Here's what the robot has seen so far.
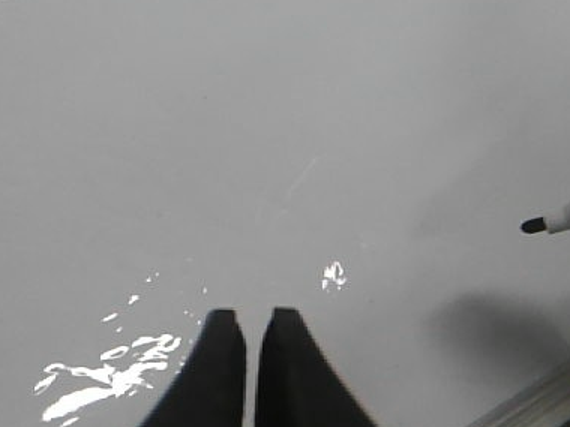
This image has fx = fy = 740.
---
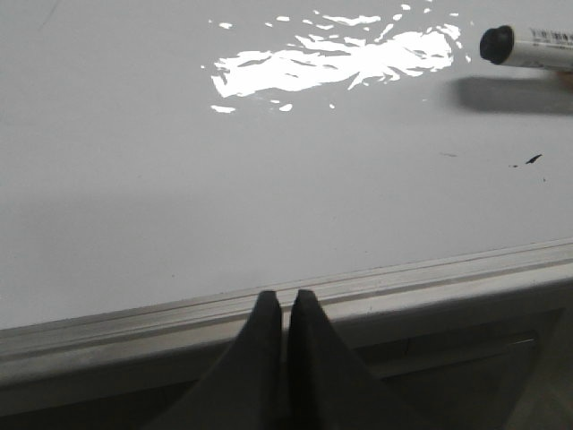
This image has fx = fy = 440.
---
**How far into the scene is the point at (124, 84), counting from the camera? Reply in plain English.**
Its depth is about 196 millimeters.

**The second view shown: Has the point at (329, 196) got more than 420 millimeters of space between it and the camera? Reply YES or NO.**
NO.

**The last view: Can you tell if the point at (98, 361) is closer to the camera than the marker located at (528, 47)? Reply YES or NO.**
YES.

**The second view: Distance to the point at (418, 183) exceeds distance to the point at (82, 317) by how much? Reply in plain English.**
I'd say 46 millimeters.

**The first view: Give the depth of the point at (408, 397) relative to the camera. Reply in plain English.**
Close to 278 millimeters.

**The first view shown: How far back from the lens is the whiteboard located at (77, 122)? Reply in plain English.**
Approximately 235 millimeters.

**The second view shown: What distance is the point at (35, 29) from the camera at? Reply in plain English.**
About 196 millimeters.

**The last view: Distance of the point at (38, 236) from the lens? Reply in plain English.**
I'd estimate 177 millimeters.

